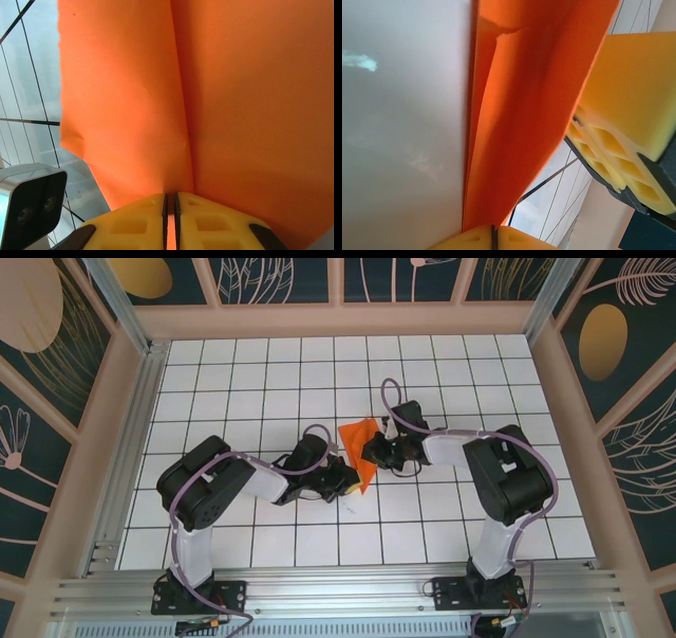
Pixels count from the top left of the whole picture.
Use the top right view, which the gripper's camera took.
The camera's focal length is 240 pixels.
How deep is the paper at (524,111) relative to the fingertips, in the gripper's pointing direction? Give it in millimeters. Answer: 7 millimeters.
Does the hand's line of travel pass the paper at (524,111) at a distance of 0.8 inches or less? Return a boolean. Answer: False
